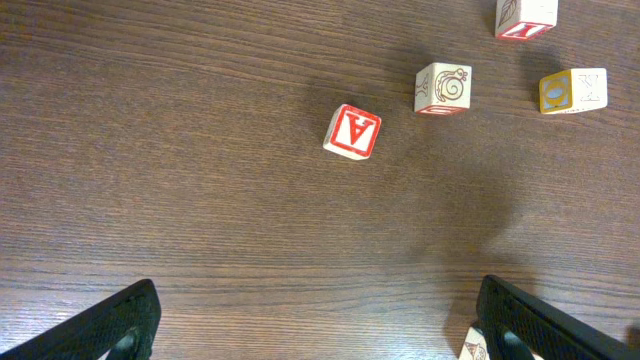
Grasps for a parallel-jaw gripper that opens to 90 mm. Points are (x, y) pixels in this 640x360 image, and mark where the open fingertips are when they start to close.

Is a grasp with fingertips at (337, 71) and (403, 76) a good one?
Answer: No

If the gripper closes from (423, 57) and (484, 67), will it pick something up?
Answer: No

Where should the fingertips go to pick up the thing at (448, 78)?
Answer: [[394, 98], [472, 93]]

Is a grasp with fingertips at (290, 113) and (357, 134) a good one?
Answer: No

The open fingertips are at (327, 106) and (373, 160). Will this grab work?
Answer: Yes

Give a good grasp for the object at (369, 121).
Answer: [[314, 122], [378, 148]]

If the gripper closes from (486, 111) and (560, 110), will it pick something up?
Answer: No

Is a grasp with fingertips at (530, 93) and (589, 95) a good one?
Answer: Yes

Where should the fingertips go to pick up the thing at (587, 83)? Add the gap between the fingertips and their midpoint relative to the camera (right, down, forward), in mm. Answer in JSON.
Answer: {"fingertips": [[552, 129], [571, 65]], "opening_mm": 59, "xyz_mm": [205, -70, 272]}

